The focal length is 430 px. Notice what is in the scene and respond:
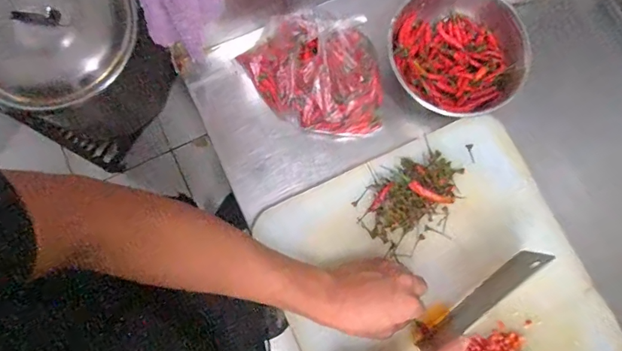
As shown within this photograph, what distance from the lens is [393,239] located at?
52.1cm

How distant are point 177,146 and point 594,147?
1091 mm

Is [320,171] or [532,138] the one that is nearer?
[320,171]

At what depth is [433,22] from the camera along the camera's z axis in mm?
573

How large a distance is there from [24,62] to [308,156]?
744mm

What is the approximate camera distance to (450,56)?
567 mm

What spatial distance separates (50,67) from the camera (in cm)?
92.7

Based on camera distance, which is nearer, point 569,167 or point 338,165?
point 338,165

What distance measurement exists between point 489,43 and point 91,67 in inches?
32.42

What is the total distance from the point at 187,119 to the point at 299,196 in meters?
0.913

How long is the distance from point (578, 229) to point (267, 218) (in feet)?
1.585

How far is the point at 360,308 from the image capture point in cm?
42.3

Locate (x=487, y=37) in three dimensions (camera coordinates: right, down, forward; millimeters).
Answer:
(226, -177, 554)

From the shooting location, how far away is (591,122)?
26.57 inches

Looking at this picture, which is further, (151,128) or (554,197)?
(151,128)

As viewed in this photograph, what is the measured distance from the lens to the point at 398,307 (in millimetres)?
427

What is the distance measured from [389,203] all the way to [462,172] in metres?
0.102

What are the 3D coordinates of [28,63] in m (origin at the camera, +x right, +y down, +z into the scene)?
(-0.613, -0.242, 0.914)

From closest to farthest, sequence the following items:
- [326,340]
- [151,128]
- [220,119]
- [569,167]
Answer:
[326,340], [220,119], [569,167], [151,128]

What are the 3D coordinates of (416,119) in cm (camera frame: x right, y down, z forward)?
(13.6, -7.3, 55.8)

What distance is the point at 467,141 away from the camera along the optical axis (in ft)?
1.766

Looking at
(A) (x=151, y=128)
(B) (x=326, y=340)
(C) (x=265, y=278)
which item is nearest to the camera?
(C) (x=265, y=278)

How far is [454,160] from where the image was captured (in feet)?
1.761
